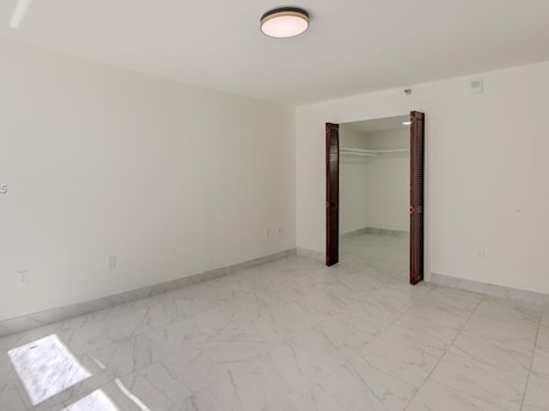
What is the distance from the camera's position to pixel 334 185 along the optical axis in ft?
16.0

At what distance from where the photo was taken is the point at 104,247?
125 inches

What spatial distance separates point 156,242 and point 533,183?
401 centimetres

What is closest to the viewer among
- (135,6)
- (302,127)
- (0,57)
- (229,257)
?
(135,6)

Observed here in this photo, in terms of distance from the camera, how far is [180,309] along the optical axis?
129 inches

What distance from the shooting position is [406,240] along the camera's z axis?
6920 millimetres

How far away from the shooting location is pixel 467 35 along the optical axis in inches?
109

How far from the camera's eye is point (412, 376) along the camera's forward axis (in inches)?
92.4

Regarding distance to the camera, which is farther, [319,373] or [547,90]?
[547,90]

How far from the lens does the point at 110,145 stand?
315cm

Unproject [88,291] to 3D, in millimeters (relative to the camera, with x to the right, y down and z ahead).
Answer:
(-1832, 838, 3075)

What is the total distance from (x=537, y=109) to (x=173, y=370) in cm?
415

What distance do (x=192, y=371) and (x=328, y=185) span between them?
3205mm

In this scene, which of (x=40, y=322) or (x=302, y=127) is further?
(x=302, y=127)

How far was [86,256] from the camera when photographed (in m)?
3.04

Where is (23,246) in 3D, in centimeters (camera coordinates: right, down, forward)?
(-218, 36, 263)

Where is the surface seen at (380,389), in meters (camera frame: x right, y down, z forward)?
(0.64, 1.14, 2.19)

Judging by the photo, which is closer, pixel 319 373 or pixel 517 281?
pixel 319 373

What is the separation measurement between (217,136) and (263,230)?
160 cm

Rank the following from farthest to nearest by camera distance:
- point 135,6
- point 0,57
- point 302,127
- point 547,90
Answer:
1. point 302,127
2. point 547,90
3. point 0,57
4. point 135,6

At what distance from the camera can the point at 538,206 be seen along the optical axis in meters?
3.67

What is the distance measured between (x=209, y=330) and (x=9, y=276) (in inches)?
69.2

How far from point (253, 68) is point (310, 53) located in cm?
64
